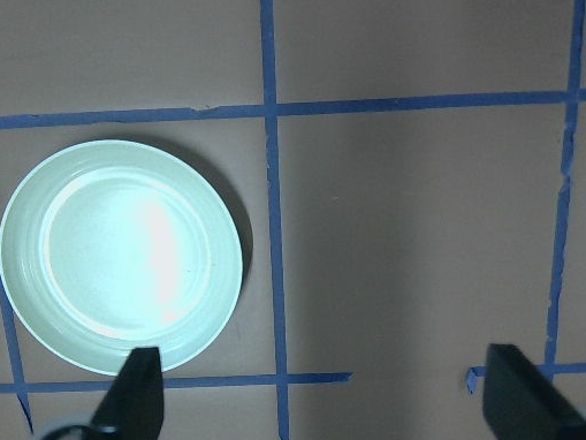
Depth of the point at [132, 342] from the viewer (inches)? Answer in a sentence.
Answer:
The point at [132, 342] sits 18.3 in from the camera.
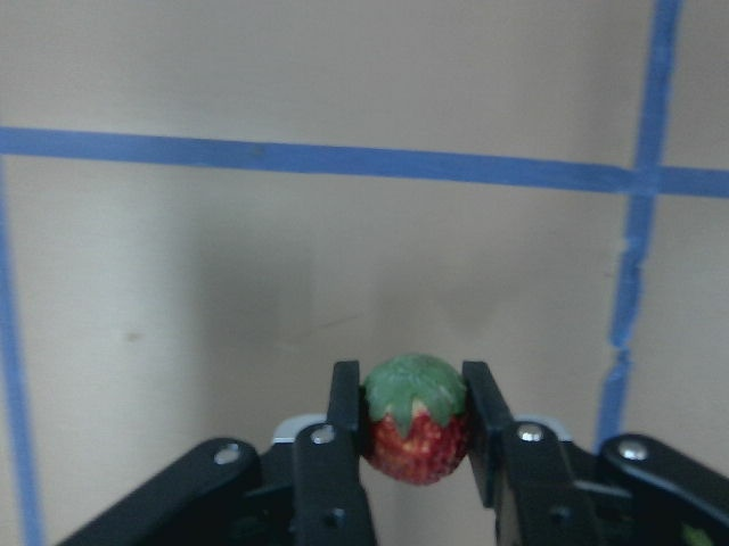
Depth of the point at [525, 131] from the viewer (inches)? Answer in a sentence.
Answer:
The point at [525, 131] sits 7.4 in from the camera.
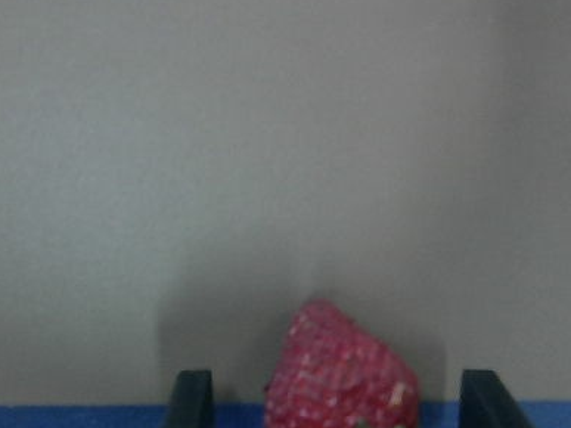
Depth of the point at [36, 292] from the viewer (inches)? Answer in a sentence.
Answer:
The point at [36, 292] sits 5.9 in from the camera.
